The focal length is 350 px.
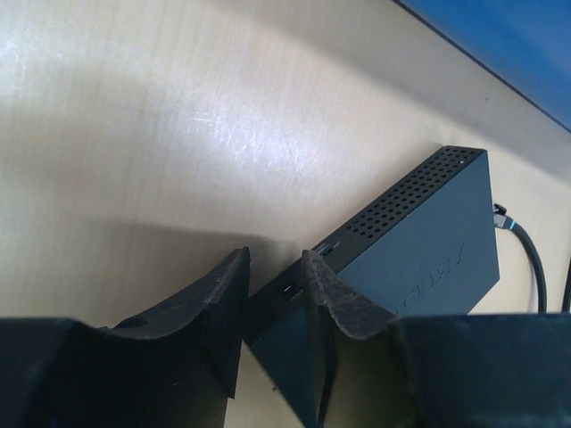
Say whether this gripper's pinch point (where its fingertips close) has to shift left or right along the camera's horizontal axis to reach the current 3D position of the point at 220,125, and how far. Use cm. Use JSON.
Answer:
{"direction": "left", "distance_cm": 2.0}

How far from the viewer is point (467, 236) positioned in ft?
0.646

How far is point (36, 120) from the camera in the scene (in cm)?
10.2

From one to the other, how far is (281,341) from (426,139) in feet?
0.440

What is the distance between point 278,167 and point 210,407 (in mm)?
98

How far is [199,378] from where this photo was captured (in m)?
0.068

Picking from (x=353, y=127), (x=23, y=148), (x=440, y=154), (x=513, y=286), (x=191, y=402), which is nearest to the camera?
(x=191, y=402)

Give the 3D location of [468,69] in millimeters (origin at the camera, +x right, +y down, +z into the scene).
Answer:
(104, -86, 199)

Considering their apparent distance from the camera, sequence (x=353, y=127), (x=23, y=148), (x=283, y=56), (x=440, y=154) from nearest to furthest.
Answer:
(x=23, y=148) < (x=283, y=56) < (x=353, y=127) < (x=440, y=154)

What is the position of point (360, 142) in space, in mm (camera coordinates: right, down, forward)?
(36, -37, 170)

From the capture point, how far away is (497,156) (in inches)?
9.33

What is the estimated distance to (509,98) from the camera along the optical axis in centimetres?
22.8

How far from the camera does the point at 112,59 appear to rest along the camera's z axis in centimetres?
10.8

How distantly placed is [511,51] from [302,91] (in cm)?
10.7

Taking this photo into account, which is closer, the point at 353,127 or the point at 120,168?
the point at 120,168

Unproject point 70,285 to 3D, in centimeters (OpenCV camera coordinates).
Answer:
(-7.4, 2.3, 11.8)

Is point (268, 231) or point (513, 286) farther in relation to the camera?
point (513, 286)

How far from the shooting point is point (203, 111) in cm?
12.7

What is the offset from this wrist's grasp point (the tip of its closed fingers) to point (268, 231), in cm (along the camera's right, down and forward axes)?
(-0.3, -1.1, 0.5)

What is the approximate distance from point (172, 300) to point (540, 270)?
1.119 ft

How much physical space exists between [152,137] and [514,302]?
33.2 cm

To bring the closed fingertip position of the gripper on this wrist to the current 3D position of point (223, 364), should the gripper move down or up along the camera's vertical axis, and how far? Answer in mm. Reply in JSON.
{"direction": "down", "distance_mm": 24}

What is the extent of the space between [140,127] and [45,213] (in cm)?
4.0

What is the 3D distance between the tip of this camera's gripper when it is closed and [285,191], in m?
0.029

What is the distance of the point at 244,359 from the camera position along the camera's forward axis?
16.6cm

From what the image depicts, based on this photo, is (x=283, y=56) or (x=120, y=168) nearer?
(x=120, y=168)

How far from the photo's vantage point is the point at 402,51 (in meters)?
0.170
